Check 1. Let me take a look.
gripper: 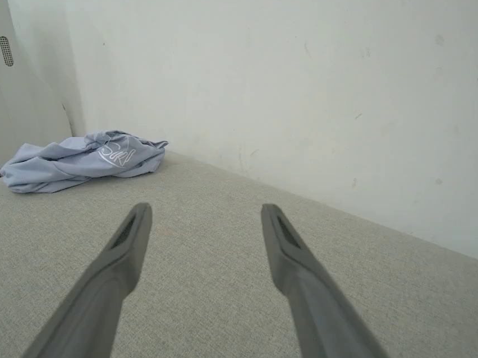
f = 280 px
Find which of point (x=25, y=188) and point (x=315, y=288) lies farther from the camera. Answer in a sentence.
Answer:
My answer is point (x=25, y=188).
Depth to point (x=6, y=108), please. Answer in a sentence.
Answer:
It's roughly 80.1 cm from the lens.
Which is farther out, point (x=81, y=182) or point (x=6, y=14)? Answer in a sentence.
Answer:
I'd go with point (x=6, y=14).
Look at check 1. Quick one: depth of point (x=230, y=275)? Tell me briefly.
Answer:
27.5 cm from the camera.
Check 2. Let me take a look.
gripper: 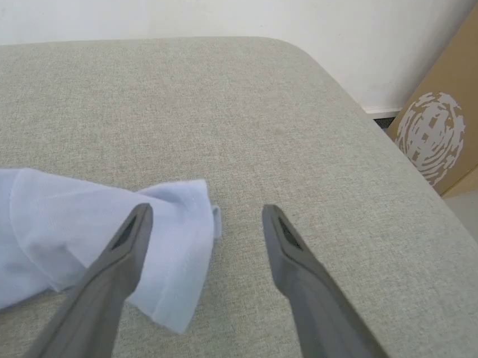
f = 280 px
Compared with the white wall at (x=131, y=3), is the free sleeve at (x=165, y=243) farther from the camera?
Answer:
no
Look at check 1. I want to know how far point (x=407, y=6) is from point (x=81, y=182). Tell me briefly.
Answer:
Somewhere around 56.7 cm.
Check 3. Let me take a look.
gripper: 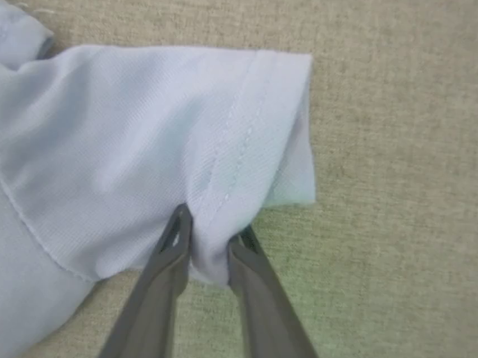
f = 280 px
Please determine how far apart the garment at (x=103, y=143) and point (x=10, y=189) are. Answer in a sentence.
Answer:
It comes to 3.3 cm.
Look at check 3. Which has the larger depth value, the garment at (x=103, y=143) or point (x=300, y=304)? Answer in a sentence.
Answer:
Point (x=300, y=304), it's more distant.
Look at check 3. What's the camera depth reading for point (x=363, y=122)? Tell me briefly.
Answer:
10.8 cm or so.
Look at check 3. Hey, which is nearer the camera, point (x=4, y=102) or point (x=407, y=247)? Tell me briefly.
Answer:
Looks like point (x=4, y=102).
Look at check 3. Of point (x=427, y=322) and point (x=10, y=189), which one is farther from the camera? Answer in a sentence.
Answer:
It's point (x=427, y=322).
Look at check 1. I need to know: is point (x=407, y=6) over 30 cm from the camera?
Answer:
yes
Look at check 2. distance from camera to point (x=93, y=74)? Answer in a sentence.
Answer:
Its depth is about 27.5 cm.
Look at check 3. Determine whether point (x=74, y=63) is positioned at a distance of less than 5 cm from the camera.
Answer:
no
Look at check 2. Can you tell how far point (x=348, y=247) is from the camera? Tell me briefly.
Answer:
Estimated at 20.5 cm.
